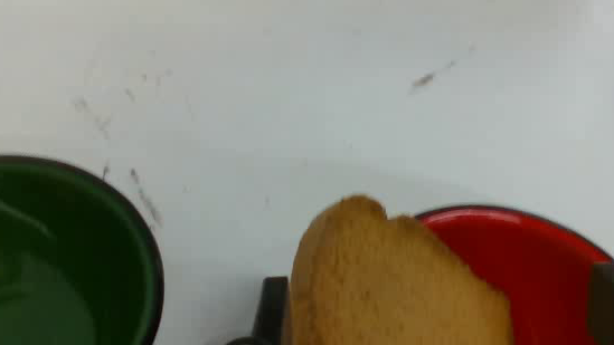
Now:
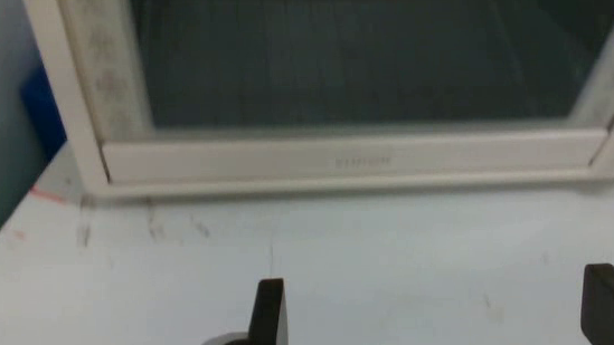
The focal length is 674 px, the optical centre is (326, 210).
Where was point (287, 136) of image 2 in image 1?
out of view
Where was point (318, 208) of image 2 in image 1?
out of view
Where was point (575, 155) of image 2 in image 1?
out of view
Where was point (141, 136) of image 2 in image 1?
out of view
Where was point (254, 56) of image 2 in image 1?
out of view
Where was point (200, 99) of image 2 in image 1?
out of view
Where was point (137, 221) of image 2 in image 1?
out of view
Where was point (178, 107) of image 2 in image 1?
out of view
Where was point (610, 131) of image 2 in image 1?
out of view
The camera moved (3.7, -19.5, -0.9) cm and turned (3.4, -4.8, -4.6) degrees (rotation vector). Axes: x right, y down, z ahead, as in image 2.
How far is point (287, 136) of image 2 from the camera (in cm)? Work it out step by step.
In image 1: out of view, so can't triangulate
Estimated depth ≈ 51.9 cm
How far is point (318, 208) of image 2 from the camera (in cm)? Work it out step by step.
In image 1: out of view, so can't triangulate
Estimated depth ≈ 56.3 cm
